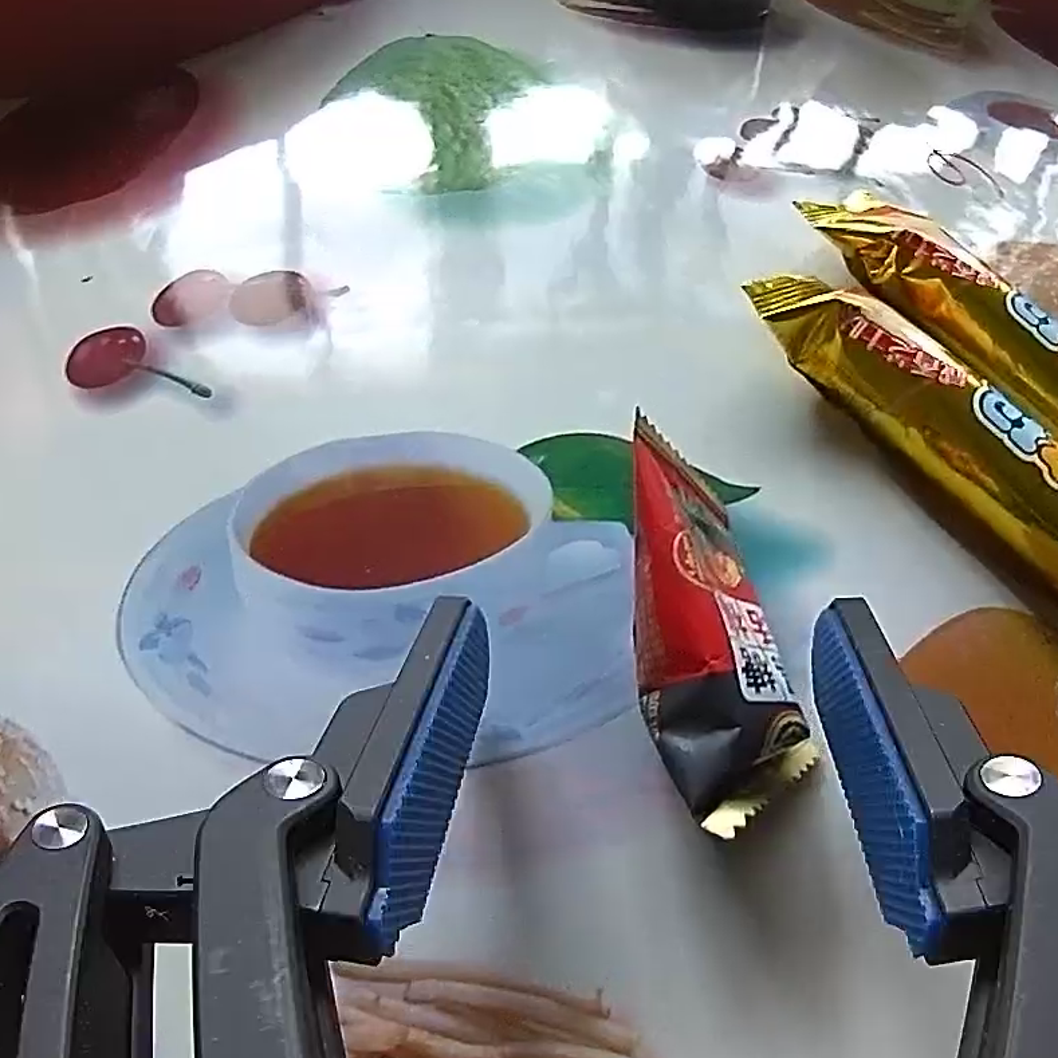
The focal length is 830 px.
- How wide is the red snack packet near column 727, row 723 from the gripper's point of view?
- 2 centimetres
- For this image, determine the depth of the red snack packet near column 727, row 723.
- 11 centimetres
